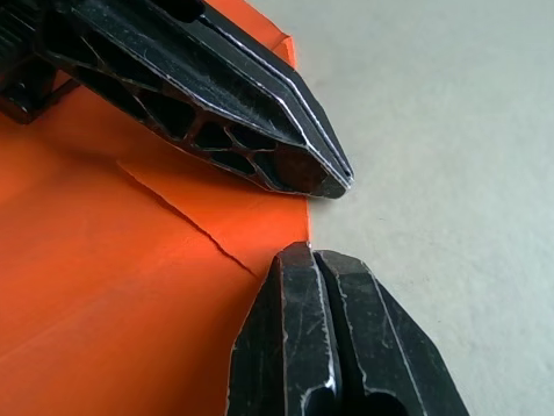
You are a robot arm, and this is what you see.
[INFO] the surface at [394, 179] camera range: 0.114 m
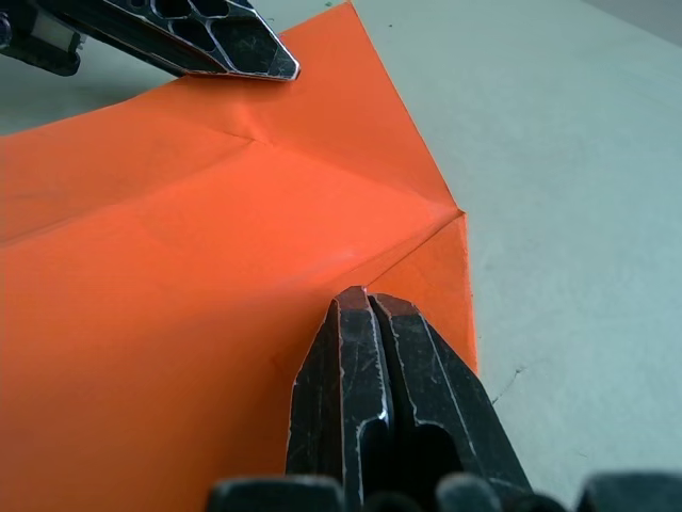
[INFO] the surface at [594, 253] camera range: 0.130 m
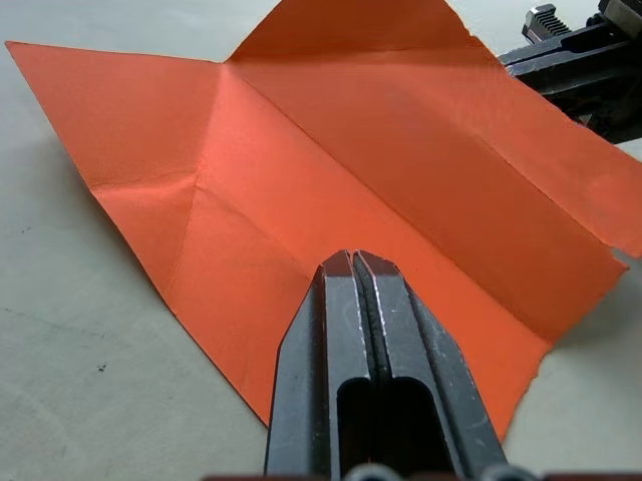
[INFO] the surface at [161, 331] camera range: 0.087 m
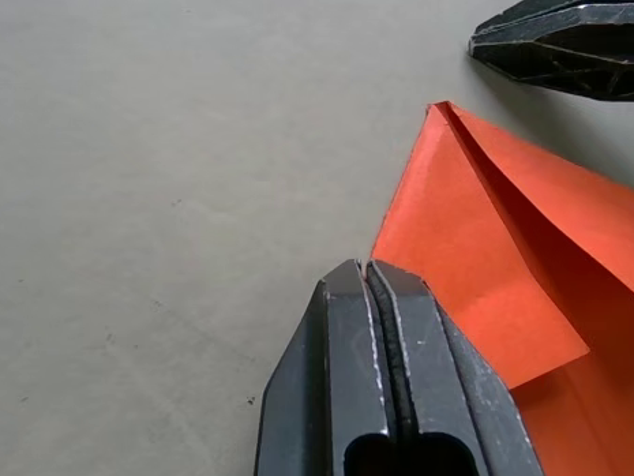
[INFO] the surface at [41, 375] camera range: 0.077 m
